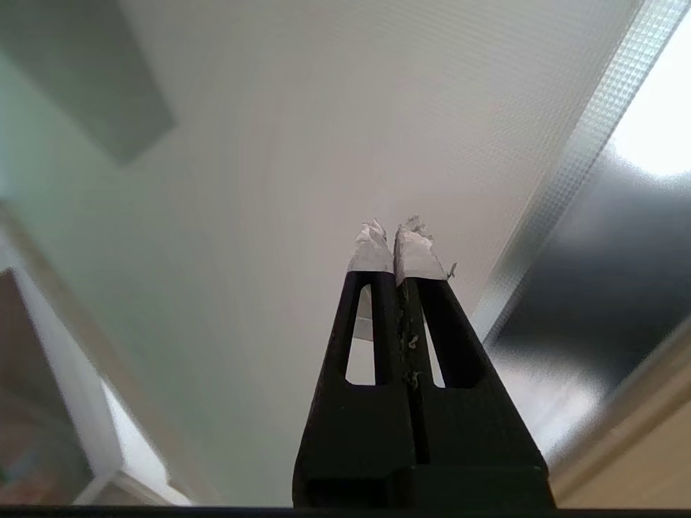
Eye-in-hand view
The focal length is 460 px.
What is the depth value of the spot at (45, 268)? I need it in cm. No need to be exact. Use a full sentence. The distance between the lens and the spot at (45, 268) is 57 centimetres.
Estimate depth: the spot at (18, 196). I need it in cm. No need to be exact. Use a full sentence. The estimated depth of the spot at (18, 196) from the camera is 53 centimetres.
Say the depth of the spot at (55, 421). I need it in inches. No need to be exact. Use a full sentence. The spot at (55, 421) sits 33 inches from the camera.
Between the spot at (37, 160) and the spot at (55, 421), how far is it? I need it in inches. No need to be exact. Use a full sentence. Measured in 3D, the distance from the spot at (55, 421) to the spot at (37, 160) is 23 inches.
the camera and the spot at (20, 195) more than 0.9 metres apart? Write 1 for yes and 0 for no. 0
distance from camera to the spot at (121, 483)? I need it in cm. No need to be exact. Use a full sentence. The camera sees the spot at (121, 483) at a depth of 117 centimetres.
